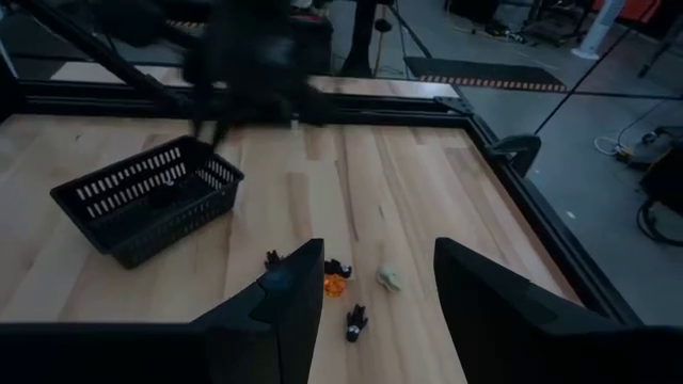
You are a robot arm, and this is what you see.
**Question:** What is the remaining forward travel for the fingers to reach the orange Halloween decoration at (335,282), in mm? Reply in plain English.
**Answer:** The forward offset of the orange Halloween decoration at (335,282) from the gripper's fingertips along the approach axis is 213 mm.

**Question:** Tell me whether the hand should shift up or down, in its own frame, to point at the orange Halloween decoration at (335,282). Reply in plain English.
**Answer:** To aim directly at the orange Halloween decoration at (335,282), the end effector must shift, in its own frame, down.

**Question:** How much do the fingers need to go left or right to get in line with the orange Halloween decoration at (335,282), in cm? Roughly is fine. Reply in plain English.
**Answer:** In the left-right direction, the orange Halloween decoration at (335,282) is displaced from the claw by 2 cm to the left.

